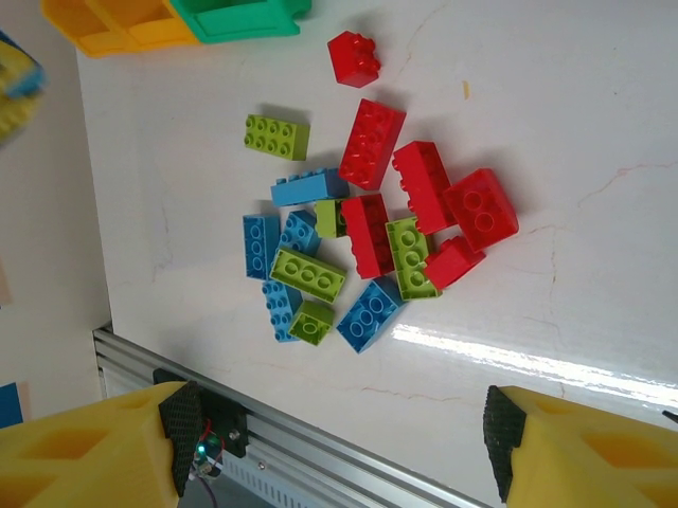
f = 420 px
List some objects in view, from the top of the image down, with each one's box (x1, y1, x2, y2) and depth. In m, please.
yellow plastic bin: [42, 0, 199, 57]; 0.519 m
red toy brick: [327, 31, 381, 88]; 0.302 m
red toy brick: [339, 98, 406, 190]; 0.314 m
lime green toy brick: [244, 114, 310, 161]; 0.369 m
red toy brick: [393, 141, 457, 235]; 0.284 m
blue toy brick: [271, 168, 350, 206]; 0.336 m
red toy brick: [444, 168, 519, 251]; 0.276 m
red toy brick: [342, 194, 394, 278]; 0.319 m
lime green toy brick: [315, 199, 346, 238]; 0.339 m
blue toy brick: [279, 211, 321, 257]; 0.375 m
blue toy brick: [243, 215, 281, 280]; 0.409 m
lime green toy brick: [386, 217, 441, 301]; 0.326 m
red toy brick: [424, 236, 485, 290]; 0.280 m
lime green toy brick: [270, 247, 346, 304]; 0.379 m
blue toy brick: [337, 277, 405, 353]; 0.347 m
blue toy brick: [263, 280, 303, 343]; 0.403 m
lime green toy brick: [289, 302, 335, 345]; 0.383 m

